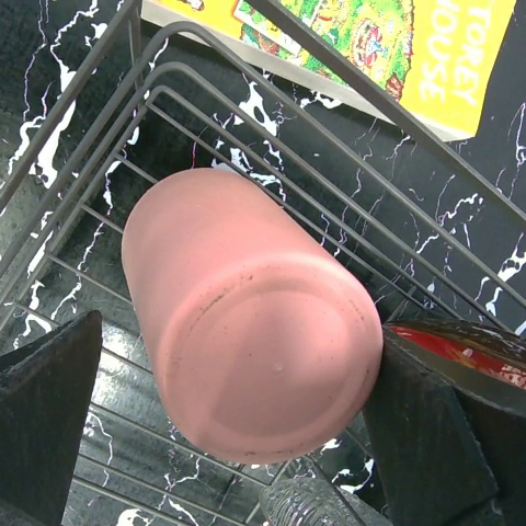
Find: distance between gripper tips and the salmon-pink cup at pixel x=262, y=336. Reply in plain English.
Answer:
4.8 centimeters, roughly.
